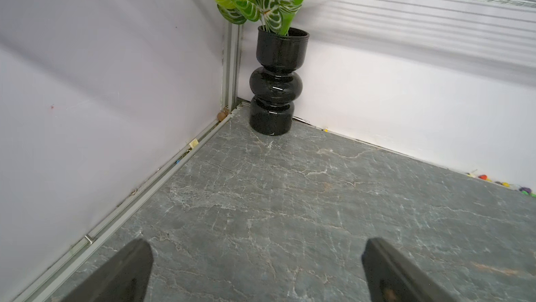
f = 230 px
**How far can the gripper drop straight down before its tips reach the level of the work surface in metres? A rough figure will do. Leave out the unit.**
0.16

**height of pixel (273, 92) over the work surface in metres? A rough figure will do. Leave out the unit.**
0.09

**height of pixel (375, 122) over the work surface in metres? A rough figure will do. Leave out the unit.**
0.03

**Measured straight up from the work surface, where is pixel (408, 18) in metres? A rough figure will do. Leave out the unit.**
0.22

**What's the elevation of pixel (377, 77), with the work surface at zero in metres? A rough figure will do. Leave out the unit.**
0.12

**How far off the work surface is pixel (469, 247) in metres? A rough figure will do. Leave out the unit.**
0.00

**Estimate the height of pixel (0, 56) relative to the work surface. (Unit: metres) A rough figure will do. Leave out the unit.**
0.18

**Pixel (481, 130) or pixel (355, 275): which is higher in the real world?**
pixel (481, 130)

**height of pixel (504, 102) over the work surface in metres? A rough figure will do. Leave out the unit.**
0.12

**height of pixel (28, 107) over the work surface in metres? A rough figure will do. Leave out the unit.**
0.14

